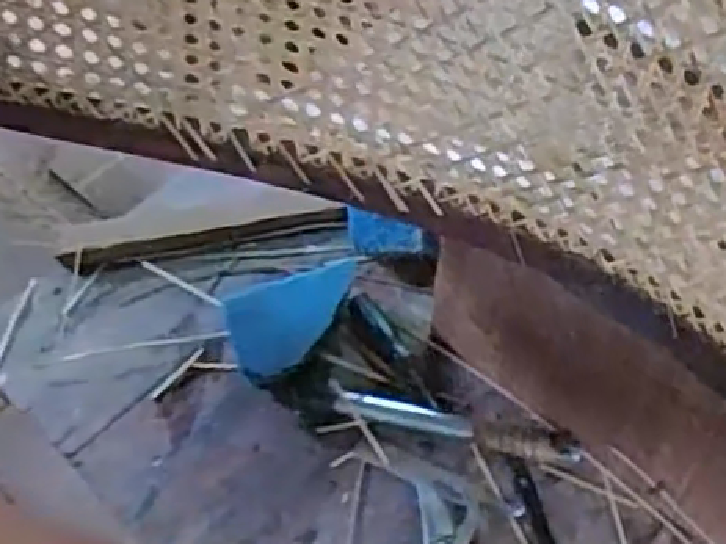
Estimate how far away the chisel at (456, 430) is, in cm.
77.2
